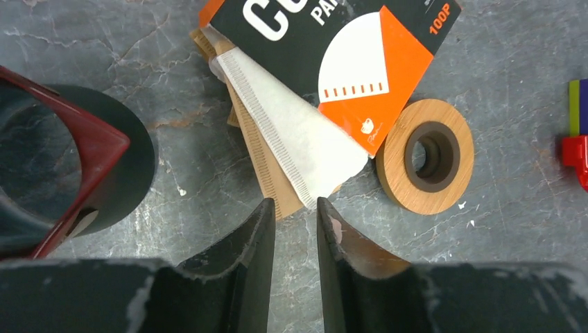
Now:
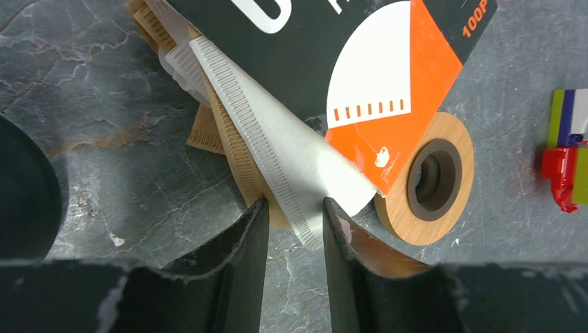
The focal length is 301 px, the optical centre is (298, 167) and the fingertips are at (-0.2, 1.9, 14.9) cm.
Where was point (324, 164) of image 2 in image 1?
[322, 131]
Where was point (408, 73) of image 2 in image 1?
[383, 63]
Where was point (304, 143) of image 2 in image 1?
[301, 116]
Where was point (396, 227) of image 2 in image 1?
[398, 195]
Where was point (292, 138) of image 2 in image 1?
[291, 113]
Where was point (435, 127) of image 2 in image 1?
[428, 112]
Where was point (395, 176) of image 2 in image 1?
[380, 141]
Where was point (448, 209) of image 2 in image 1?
[449, 183]
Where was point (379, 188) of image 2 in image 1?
[366, 149]
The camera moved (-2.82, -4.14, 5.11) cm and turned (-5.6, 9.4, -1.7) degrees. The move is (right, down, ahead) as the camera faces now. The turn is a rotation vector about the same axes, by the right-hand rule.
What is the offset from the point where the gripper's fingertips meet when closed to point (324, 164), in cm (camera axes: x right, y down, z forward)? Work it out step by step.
Same point in image 1: (322, 131)
Lens distortion: small
Corrected for the turn = (322, 131) rotated by (5.6, -9.4, 1.7) degrees = (274, 101)
Disparity in y = 101 - 164 = -63 px
Pixels from centre = 101 - 167 = -66 px
Depth = (focal length × move down - pixels from centre × move ahead) / disparity = (301 × (-4.14) - (-66) × 5.11) / (-63) = (-1246.14 - (-337.26)) / (-63) = -908.88 / (-63) = 14.4 cm
Right of the camera = (x - centre x) × depth / focal length = (324 - 298) × 14.4 / 301 = 1.2 cm
Down from the camera = (y - centre y) × depth / focal length = (164 - 167) × 14.4 / 301 = -0.1 cm
Offset = (right, down, depth) - fingertips = (1.2, -0.1, 14.4) - (-0.2, 1.9, 14.9) = (1.4, -2.0, -0.5) cm
Would closing now pinch that exact spot? maybe
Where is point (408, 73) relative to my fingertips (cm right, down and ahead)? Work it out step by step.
Same point in image 1: (383, 63)
Lens distortion: small
Corrected for the turn = (383, 63) rotated by (5.6, -9.4, 1.7) degrees = (337, 35)
Disparity in x = 337 - 408 = -71 px
Pixels from centre = 337 - 298 = 39 px
Depth = (focal length × move right - pixels from centre × move ahead) / disparity = (301 × (-2.82) - 39 × 5.11) / (-71) = (-848.82 - 199.29) / (-71) = -1048.11 / (-71) = 14.8 cm
Right of the camera = (x - centre x) × depth / focal length = (408 - 298) × 14.8 / 301 = 5.4 cm
Down from the camera = (y - centre y) × depth / focal length = (73 - 167) × 14.8 / 301 = -4.6 cm
Offset = (right, down, depth) - fingertips = (5.4, -4.6, 14.8) - (-0.2, 1.9, 14.9) = (5.6, -6.5, -0.1) cm
Would closing now pinch that exact spot? no
